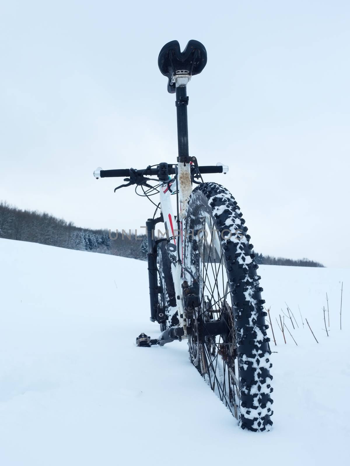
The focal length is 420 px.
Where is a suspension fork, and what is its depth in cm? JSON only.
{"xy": [152, 268], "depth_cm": 193.7}
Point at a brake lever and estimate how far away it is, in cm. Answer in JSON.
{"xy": [135, 180], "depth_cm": 168.5}
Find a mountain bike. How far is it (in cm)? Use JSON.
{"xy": [203, 264], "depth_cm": 130.5}
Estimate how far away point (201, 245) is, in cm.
132.7
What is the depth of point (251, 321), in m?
0.97
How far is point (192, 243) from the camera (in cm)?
134.1
